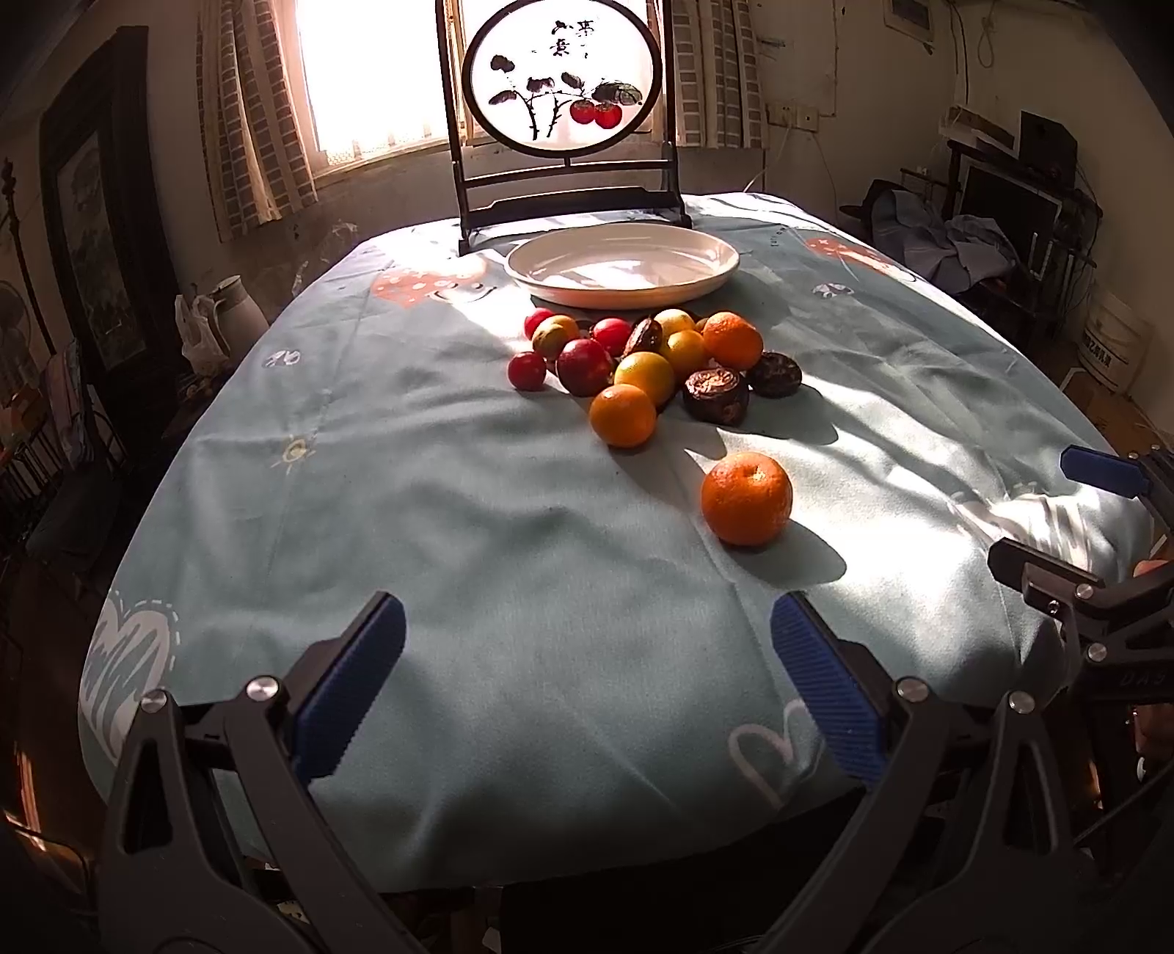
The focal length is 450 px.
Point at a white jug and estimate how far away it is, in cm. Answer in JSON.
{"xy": [239, 304], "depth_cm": 79.3}
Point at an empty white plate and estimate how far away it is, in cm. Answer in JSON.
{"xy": [622, 265], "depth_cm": 48.9}
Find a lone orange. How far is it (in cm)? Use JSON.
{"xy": [745, 500], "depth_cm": 19.5}
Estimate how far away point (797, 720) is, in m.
0.136
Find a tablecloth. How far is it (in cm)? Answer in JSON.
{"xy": [439, 514], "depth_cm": 24.2}
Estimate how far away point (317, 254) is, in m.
1.037
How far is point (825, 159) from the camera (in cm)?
109.3
